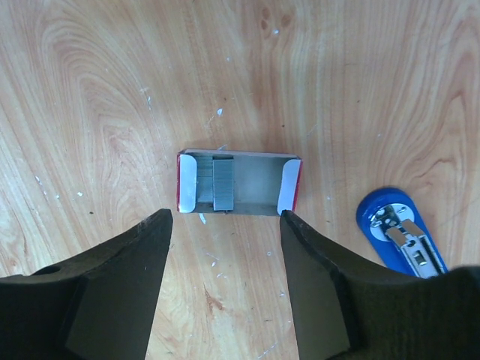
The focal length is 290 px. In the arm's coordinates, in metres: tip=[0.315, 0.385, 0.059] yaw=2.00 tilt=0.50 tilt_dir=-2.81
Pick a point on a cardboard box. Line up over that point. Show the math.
Cardboard box: at (242, 183)
Where the gripper would land: (224, 193)
Gap right in the image: about 0.011 m
Gap up in the image: about 0.004 m
Image right, in the arm's axes = (cos(yaw), sin(yaw)) = (cos(2.00), sin(2.00)) = (-0.416, 0.909)
Image up, in the arm's axes = (-sin(yaw), cos(yaw)) = (-0.909, -0.416)
Move = gap right * image right + gap up * image up = 0.011 * (-0.416, 0.909) + 0.004 * (-0.909, -0.416) = (-0.008, 0.008) m
Goal = tip + move = (0.315, 0.385) + (-0.008, 0.008) = (0.307, 0.393) m
Distance to move = sqrt((-0.008)^2 + 0.008^2) = 0.011 m
Lined up before moving (within 0.02 m)? 0.011 < 0.02, so yes
